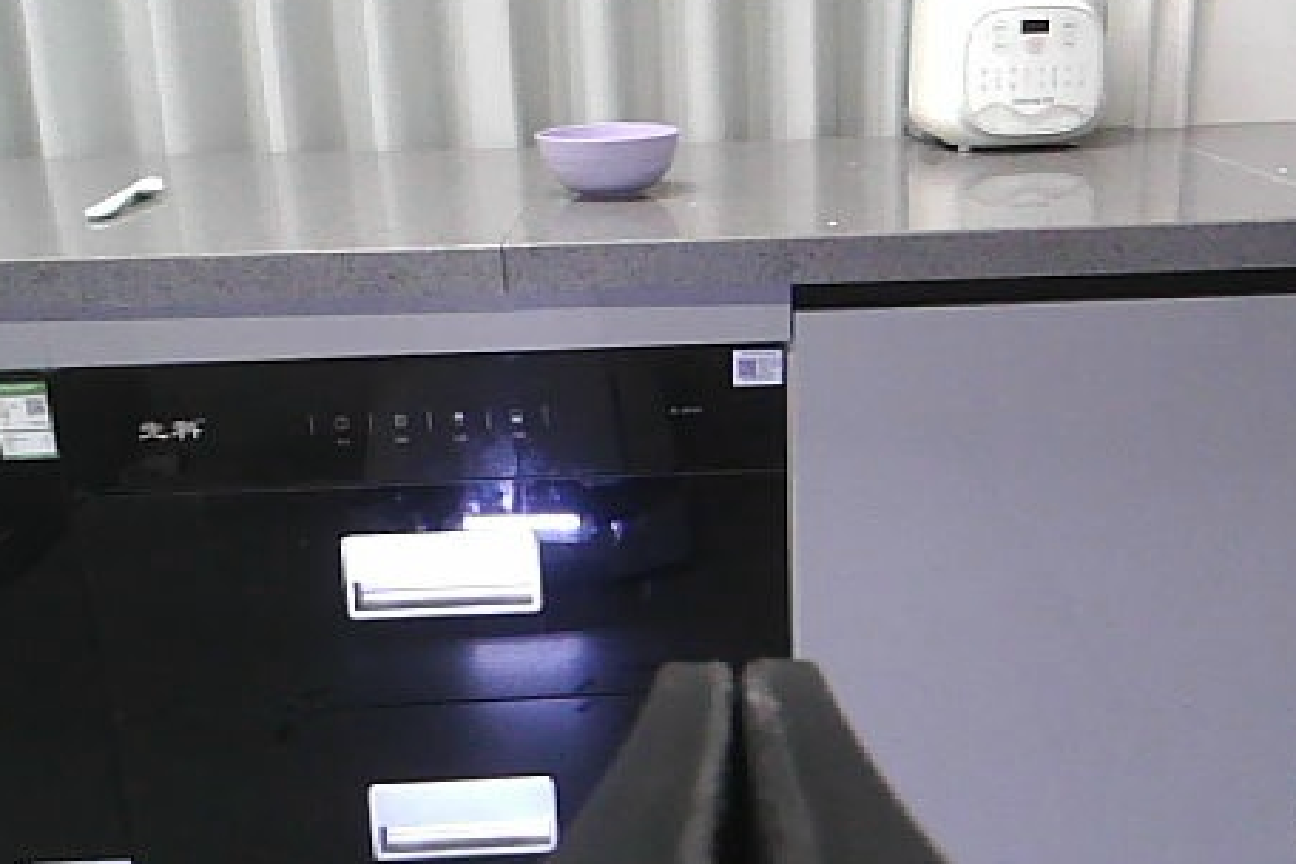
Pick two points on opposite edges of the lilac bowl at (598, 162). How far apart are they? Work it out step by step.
True size ≈ 11.8 cm
Edges: (544, 162), (672, 162)
Size in pixels = 672 - 544 = 128 px
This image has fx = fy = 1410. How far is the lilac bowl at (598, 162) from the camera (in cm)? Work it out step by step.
Depth = focal length · true size / size in pixels = 1410 · 11.8 / 128 = 130.0 cm
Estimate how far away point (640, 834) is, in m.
0.087
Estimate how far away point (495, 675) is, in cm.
124.1
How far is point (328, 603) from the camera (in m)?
1.214
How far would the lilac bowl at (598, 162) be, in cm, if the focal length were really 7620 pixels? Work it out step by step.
Depth = focal length · true size / size in pixels = 7620 · 11.8 / 128 = 702.5 cm
